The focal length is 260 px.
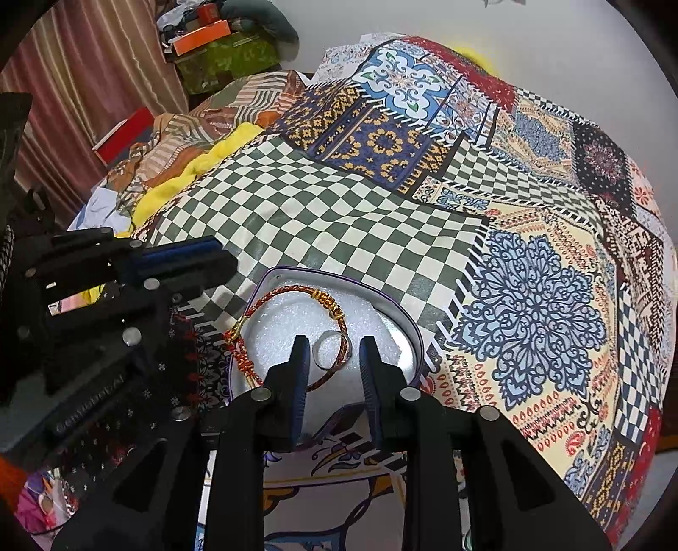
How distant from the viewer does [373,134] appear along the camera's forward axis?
10.61 inches

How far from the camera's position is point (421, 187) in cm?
23.9

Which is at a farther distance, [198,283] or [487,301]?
[487,301]

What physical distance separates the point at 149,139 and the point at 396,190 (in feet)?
2.782

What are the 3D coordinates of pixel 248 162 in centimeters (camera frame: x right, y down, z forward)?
(-8.3, -12.0, 23.8)

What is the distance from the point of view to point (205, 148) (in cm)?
57.4

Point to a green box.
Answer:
[228,59]

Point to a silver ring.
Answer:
(323, 349)

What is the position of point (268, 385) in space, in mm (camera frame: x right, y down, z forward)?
(-21, 36, 82)

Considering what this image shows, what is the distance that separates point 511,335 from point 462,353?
3.6cm

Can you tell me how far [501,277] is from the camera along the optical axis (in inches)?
5.96

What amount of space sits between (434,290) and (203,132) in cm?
79.8

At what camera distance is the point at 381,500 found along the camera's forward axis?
9.1cm

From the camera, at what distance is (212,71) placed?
0.898 meters

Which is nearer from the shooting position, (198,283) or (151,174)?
(198,283)

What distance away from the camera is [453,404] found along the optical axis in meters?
0.124

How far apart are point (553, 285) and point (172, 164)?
0.746 meters

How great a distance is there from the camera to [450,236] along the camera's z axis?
0.585ft

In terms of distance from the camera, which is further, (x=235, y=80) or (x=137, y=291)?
(x=235, y=80)
